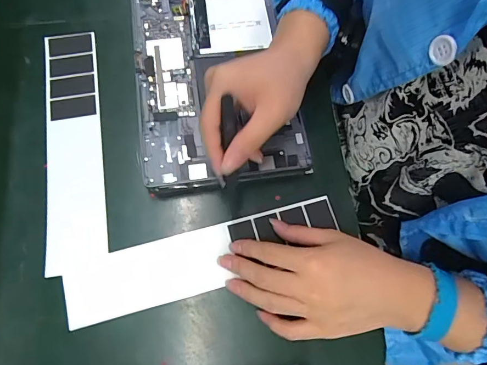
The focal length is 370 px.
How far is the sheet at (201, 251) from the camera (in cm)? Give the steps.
Opposite edges: (65, 300), (336, 223)
True size ≈ 27.6 cm
Size in pixels = √((336 - 65)² + (300 - 223)²) = 282 px
Depth = focal length × true size / size in pixels = 370 × 27.6 / 282 = 36.2 cm
